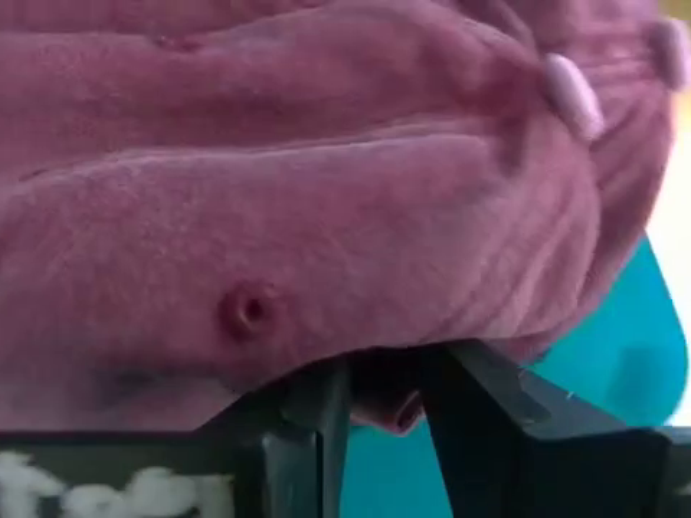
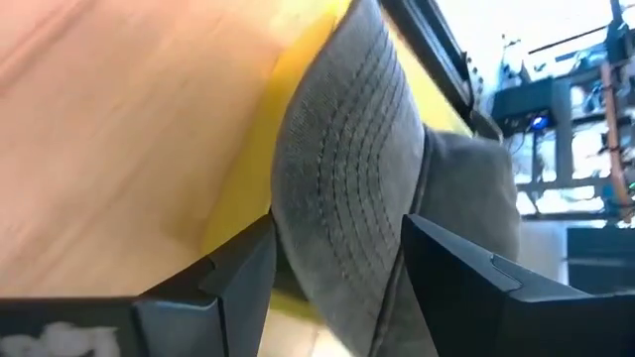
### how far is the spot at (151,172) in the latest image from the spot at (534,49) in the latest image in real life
Looks like 4245 millimeters.

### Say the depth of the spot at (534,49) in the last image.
The depth is 3393 millimeters.

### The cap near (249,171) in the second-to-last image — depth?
77 millimeters, roughly.

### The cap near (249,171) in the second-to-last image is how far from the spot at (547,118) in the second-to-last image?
It comes to 58 millimeters.

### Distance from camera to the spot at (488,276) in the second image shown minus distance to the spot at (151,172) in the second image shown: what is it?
Estimated -95 millimeters.

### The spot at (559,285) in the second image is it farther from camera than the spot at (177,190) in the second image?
no

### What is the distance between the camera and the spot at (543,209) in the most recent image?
Estimated at 2999 millimeters.

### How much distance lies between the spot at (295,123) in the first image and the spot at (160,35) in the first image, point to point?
That's roughly 30 millimeters.

